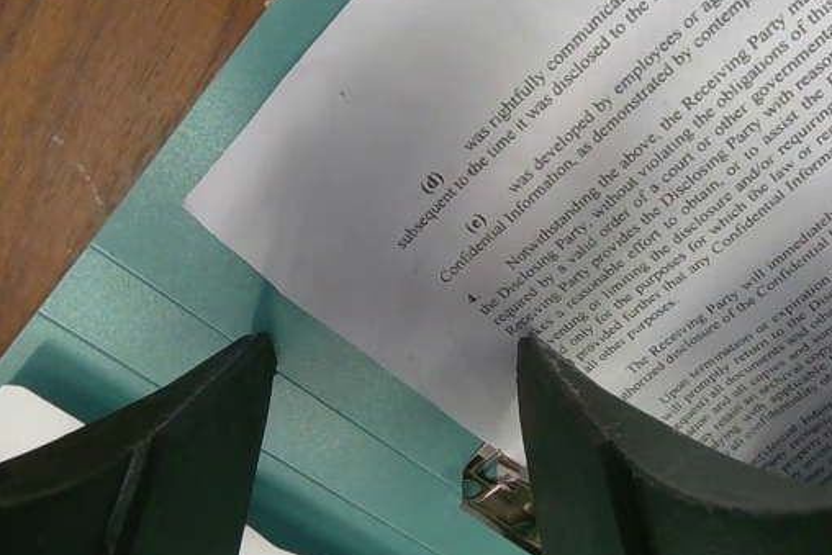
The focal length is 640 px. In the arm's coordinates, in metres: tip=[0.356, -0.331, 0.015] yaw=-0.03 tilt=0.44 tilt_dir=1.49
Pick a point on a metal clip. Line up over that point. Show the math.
Metal clip: pixel (495, 483)
Spot straight below the gripper: (393, 348)
Offset right in the image: about 0.026 m
Offset up in the image: about -0.041 m
Image right, in the arm's axes = (cos(yaw), sin(yaw)) = (cos(-0.03), sin(-0.03)) = (1.000, -0.030)
Image up, in the arm's axes = (-sin(yaw), cos(yaw)) = (0.030, 1.000)
Move = offset right * image right + offset up * image up = 0.026 * (1.000, -0.030) + (-0.041) * (0.030, 1.000) = (0.025, -0.042) m
New position = tip + move = (0.356, -0.331) + (0.025, -0.042) = (0.381, -0.373) m
Length of the move = sqrt(0.025^2 + (-0.042)^2) = 0.049 m
Lined up before moving (within 0.02 m)? 0.049 >= 0.02, so no
